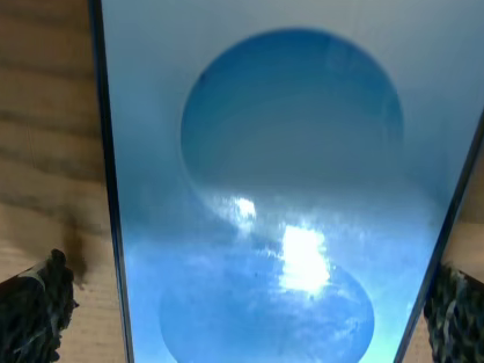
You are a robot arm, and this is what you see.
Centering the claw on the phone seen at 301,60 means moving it 1 cm to the right and 6 cm up.
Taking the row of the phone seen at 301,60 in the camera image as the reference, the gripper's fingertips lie below it.
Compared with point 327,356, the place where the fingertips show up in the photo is higher.
